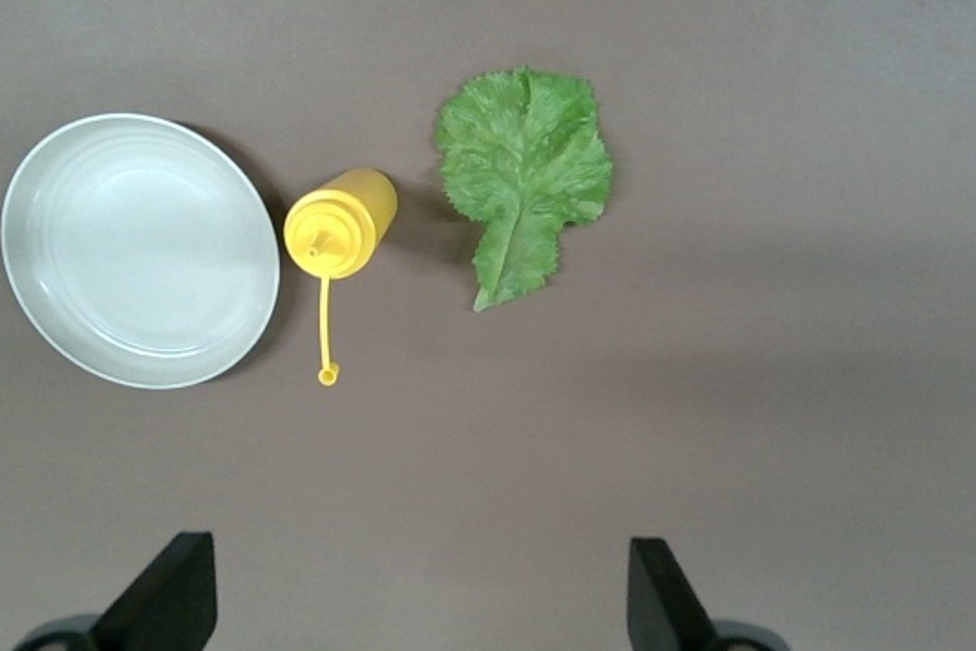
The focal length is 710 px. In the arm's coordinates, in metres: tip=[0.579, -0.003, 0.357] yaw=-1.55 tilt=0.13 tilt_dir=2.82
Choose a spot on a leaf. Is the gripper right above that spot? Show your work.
Leaf: pixel (529, 163)
Going straight down, the gripper lands at: (474, 266)
Offset right in the picture ~ 0.037 m
Offset up in the picture ~ 0.069 m
Picture right, in the arm's axes = (cos(yaw), sin(yaw)) = (cos(-1.55), sin(-1.55)) = (0.021, -1.000)
Picture up, in the arm's axes = (-sin(yaw), cos(yaw)) = (1.000, 0.021)
Move = offset right * picture right + offset up * picture up = 0.037 * (0.021, -1.000) + 0.069 * (1.000, 0.021) = (0.070, -0.036) m
New position = tip + move = (0.579, -0.003) + (0.070, -0.036) = (0.649, -0.039) m
Distance to move = sqrt(0.070**2 + (-0.036)**2) = 0.079 m
Lined up (within 0.02 m)? 0.079 >= 0.02, so no
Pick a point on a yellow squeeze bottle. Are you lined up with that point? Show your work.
Yellow squeeze bottle: pixel (333, 229)
Going straight down, the gripper lands at: (474, 266)
Offset right in the picture ~ -0.066 m
Offset up in the picture ~ 0.045 m
Picture right, in the arm's axes = (cos(yaw), sin(yaw)) = (cos(-1.55), sin(-1.55)) = (0.021, -1.000)
Picture up, in the arm's axes = (-sin(yaw), cos(yaw)) = (1.000, 0.021)
Move = offset right * picture right + offset up * picture up = -0.066 * (0.021, -1.000) + 0.045 * (1.000, 0.021) = (0.044, 0.067) m
New position = tip + move = (0.579, -0.003) + (0.044, 0.067) = (0.623, 0.064) m
Distance to move = sqrt(0.044**2 + 0.067**2) = 0.080 m
Lined up (within 0.02 m)? 0.080 >= 0.02, so no
